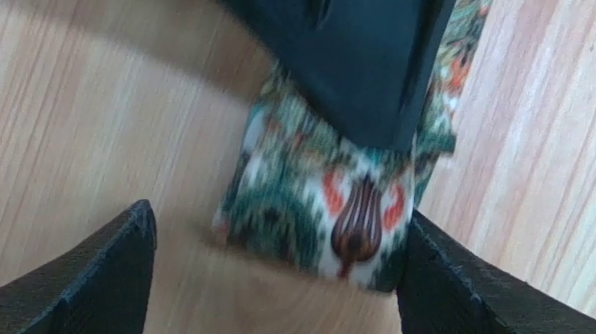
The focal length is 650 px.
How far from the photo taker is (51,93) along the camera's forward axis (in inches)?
6.03

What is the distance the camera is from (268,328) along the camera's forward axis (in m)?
0.16

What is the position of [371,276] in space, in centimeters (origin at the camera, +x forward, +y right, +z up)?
(13.4, 1.5, -2.2)

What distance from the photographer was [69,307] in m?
0.09

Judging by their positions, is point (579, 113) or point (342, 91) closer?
point (342, 91)

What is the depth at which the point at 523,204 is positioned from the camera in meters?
0.16

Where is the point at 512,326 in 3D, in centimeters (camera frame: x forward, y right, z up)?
(8.5, 2.7, -2.0)

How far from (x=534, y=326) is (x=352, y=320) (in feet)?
0.26

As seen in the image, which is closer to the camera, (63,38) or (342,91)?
(342,91)

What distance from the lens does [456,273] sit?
0.10 meters

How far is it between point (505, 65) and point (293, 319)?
0.08 metres

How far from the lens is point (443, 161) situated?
16.2 centimetres

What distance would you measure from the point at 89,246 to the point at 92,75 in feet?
0.18

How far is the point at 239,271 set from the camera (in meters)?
0.16

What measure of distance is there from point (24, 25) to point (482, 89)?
113 millimetres

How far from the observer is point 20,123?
153 mm

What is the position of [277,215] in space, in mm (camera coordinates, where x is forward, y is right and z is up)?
(134, -4, -10)

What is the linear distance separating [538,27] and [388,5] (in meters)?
0.06

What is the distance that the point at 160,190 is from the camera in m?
0.16

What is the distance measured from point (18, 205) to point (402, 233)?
0.295ft
